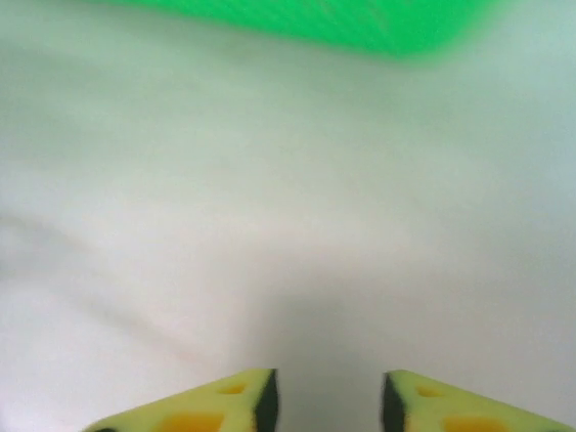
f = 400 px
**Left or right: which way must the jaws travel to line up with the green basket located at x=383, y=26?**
right

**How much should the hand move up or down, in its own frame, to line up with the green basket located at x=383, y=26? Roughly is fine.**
8 cm up

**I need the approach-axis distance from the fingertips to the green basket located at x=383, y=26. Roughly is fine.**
6 cm

